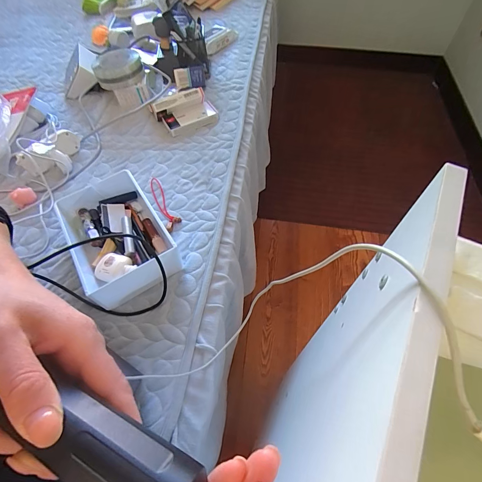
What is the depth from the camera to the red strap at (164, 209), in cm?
59.8
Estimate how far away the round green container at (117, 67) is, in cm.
77.7
